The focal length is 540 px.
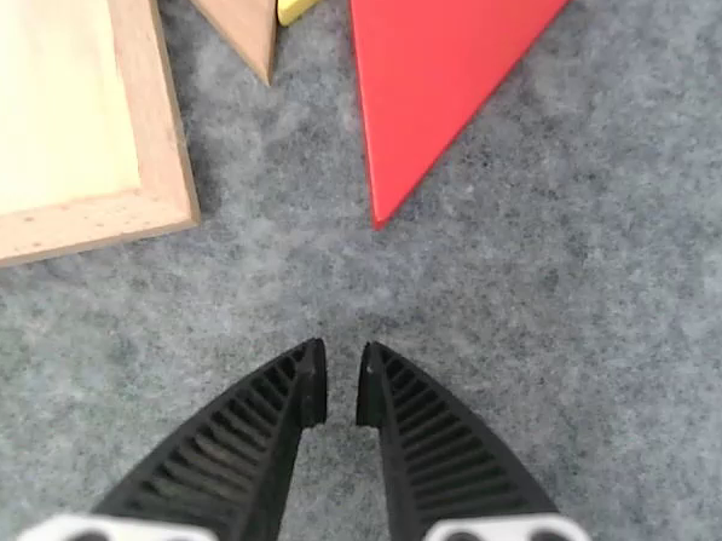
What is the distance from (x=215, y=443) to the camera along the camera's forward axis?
0.09m

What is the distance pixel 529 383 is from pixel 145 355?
3.76 inches

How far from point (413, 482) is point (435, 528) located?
12 millimetres

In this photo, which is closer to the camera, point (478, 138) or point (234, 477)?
point (234, 477)

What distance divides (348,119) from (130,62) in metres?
0.05

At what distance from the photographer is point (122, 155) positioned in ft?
0.44

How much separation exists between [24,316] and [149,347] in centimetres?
3.0

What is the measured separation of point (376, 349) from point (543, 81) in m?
0.09

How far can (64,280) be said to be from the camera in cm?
13.3

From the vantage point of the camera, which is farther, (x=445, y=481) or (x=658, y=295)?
(x=658, y=295)

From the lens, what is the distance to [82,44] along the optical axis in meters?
0.14

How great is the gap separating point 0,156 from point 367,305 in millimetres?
96

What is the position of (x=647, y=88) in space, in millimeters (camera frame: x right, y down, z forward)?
(78, -49, 148)

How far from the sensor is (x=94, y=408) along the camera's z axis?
131 millimetres

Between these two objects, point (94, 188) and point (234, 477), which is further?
point (94, 188)

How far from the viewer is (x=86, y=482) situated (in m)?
0.13

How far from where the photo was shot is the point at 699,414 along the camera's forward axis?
141 mm

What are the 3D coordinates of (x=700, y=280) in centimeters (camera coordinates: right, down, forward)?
(9.0, 0.3, 14.4)

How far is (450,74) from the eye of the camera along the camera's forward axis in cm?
13.5

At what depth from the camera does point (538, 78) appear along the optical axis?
0.478 feet

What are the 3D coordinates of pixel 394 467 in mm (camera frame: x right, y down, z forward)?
(6, 32, 90)
